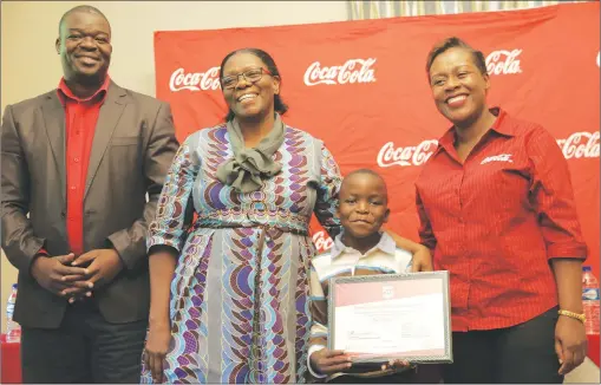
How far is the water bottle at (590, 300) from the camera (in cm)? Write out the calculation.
Opposite edges: (590, 266), (592, 335)
Physical size ≈ 36.1 cm
Size in the image = sqrt((592 - 590)^2 + (335 - 266)^2) = 69 px
Focal length ≈ 670 px
Depth = focal length * physical size / size in the image = 670 * 36.1 / 69 = 350.5 cm
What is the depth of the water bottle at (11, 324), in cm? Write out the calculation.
Opposite edges: (13, 283), (13, 342)
Physical size ≈ 33.1 cm
Size in the image = 342 - 283 = 59 px
Depth = focal length * physical size / size in the image = 670 * 33.1 / 59 = 375.9 cm
